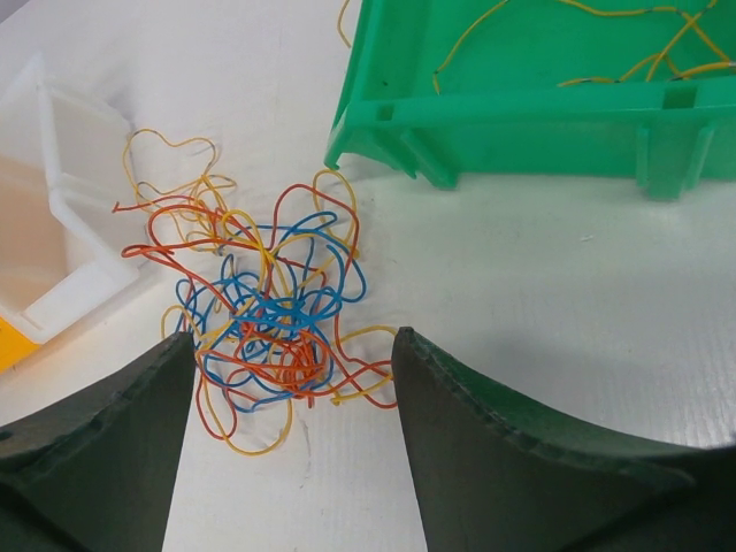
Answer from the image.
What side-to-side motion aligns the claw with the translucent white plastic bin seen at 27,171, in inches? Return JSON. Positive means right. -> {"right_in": -9.5}
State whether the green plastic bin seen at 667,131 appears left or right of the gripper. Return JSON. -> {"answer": "right"}
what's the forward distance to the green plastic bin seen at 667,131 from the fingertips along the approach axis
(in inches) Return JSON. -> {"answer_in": 1.8}
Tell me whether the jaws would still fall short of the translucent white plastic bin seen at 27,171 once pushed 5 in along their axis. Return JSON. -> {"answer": true}
